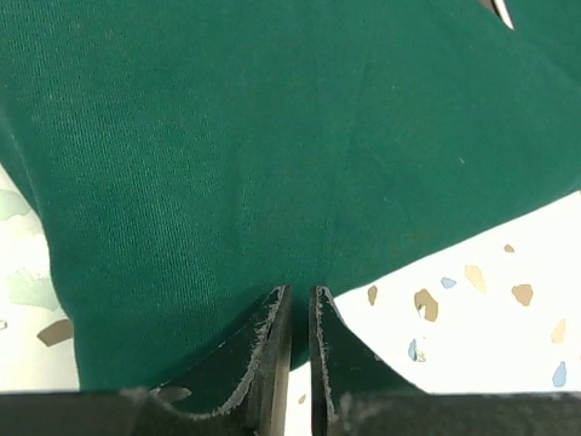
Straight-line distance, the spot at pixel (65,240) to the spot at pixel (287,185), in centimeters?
7.6 centimetres.
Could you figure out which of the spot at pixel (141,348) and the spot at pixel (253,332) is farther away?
The spot at pixel (141,348).
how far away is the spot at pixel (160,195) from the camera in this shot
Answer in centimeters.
15.3 centimetres.
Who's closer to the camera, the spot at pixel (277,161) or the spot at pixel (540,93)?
The spot at pixel (277,161).
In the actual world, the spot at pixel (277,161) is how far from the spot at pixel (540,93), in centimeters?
15.9 centimetres.
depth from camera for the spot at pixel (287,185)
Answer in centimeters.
17.8 centimetres.
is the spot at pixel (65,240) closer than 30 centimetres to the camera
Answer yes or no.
Yes.
